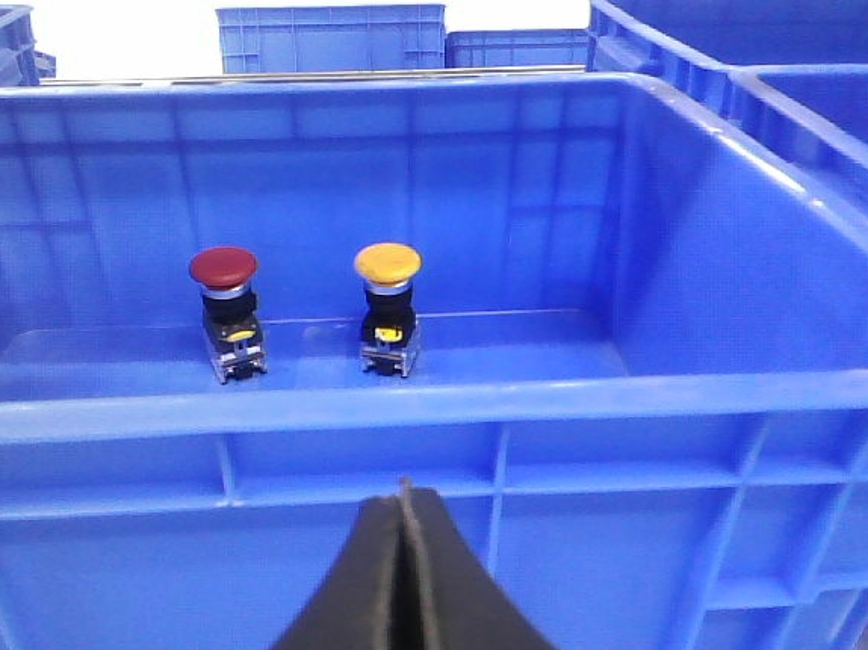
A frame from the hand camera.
<question>Sliding the yellow button at [389, 263] away from the red button at [221, 268]? Push it left or right, as the camera sees it?</question>
<answer>Right.</answer>
<question>Starting from the middle of the photo, should the arm slide right or left to touch the red button at [221, 268]?</question>
<answer>Left.</answer>
